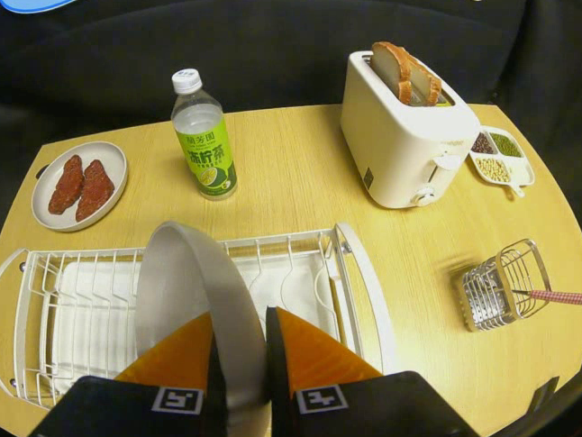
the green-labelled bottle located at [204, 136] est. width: 57 mm
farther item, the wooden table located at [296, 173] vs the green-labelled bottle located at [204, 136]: the wooden table
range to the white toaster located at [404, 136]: 283 mm
